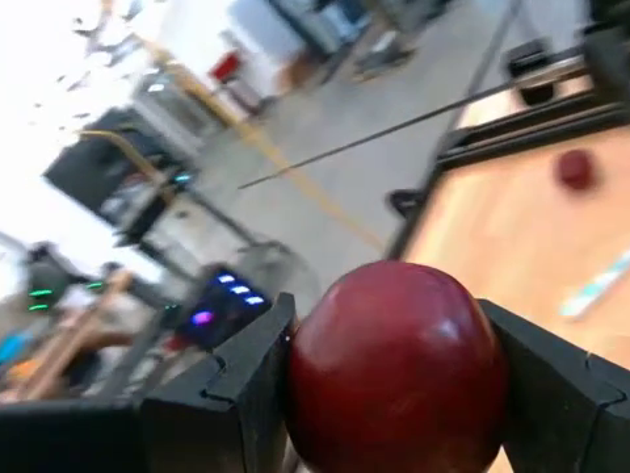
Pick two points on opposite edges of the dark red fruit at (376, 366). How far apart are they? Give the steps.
Actual size ~ 4.2 cm
Edges: (286, 366), (505, 366)
Size in the image = 505 - 286 = 219 px
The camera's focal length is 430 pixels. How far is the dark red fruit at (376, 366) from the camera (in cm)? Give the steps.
Depth = focal length * actual size / size in the image = 430 * 4.2 / 219 = 8.2 cm
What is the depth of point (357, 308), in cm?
8.2
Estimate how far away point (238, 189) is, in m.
5.024
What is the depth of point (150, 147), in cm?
309.7
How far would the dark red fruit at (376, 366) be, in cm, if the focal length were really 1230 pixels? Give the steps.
Depth = focal length * actual size / size in the image = 1230 * 4.2 / 219 = 23.6 cm
